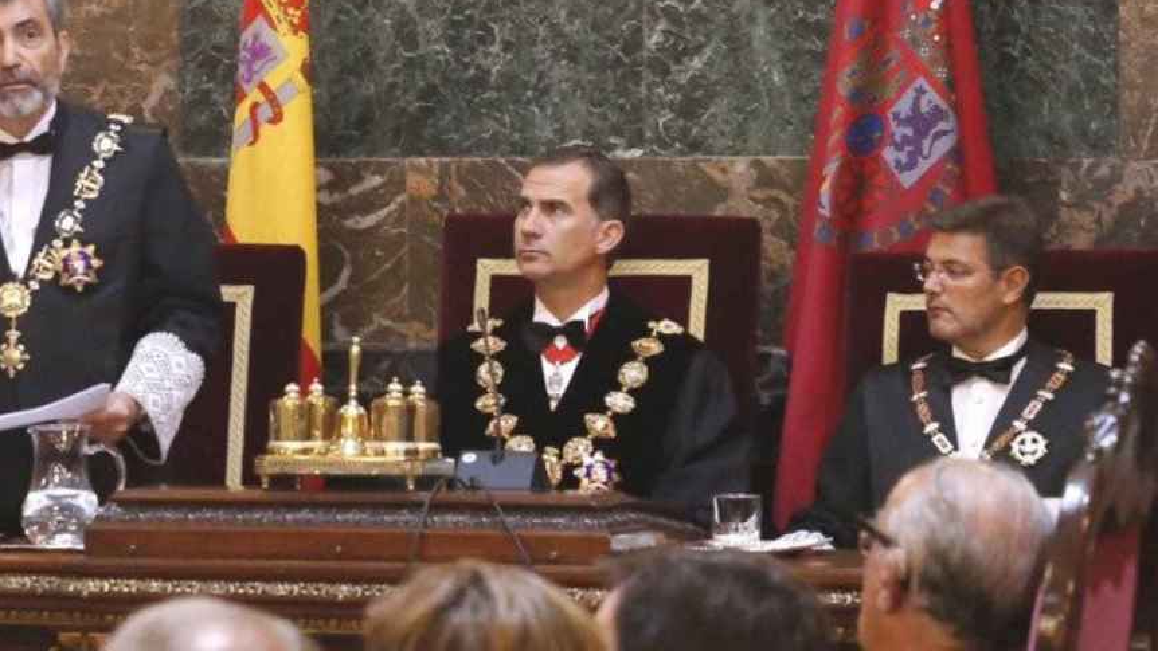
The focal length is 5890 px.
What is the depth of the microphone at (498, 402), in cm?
1018.0
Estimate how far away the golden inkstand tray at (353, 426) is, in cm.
1032.0
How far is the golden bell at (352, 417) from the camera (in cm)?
1035.2
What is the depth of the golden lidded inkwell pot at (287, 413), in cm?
1049.2
